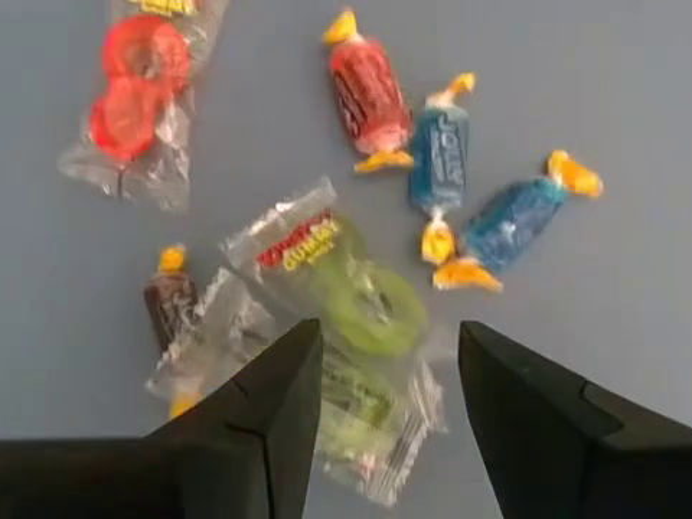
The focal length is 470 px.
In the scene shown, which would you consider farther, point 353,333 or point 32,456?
point 353,333

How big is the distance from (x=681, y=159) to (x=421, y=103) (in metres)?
0.085

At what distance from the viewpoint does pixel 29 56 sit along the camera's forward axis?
150 mm

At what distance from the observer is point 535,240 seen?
0.144m

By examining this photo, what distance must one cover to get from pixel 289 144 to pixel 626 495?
0.408ft

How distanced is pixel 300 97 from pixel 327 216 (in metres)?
0.042

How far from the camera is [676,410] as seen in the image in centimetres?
13.9

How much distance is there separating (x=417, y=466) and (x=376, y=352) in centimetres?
3.6

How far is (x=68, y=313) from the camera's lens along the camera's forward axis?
142 mm

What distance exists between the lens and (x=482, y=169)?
0.481ft

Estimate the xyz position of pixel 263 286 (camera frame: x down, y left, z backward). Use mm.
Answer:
(8, 24, -137)

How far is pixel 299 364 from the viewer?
82 millimetres

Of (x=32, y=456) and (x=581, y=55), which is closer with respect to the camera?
(x=32, y=456)

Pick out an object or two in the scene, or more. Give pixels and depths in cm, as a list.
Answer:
- green gummy packet (348, 306): 13.5 cm
- red sweet (366, 94): 14.1 cm
- red gummy packet (137, 94): 14.2 cm

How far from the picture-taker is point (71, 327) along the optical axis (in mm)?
142

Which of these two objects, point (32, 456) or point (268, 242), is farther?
point (268, 242)

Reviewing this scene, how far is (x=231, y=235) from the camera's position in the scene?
0.474ft

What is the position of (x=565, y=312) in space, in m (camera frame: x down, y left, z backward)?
(0.016, -0.068, -0.142)
